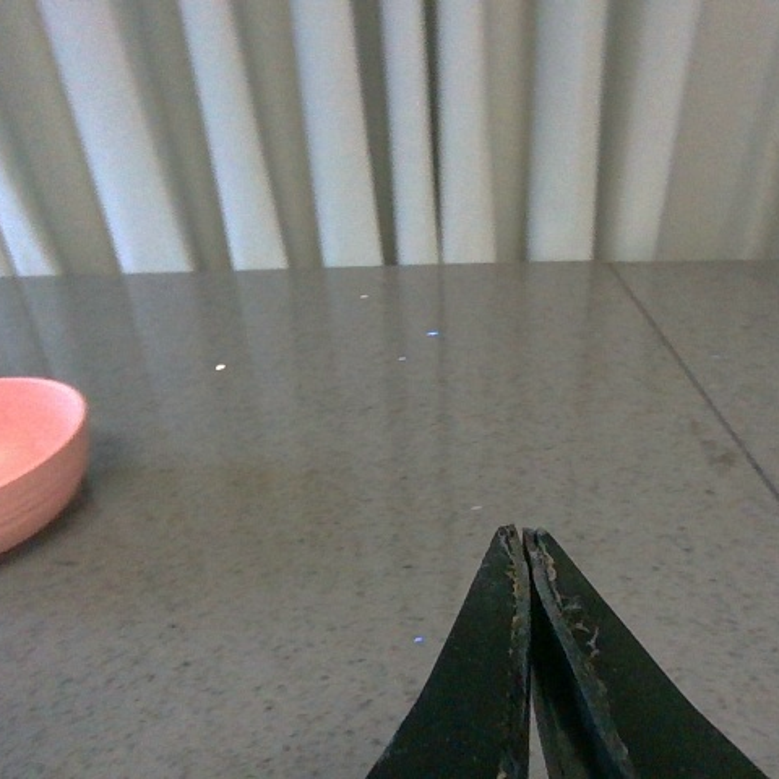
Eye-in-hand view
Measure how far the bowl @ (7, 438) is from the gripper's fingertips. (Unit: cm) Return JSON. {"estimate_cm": 39.5}
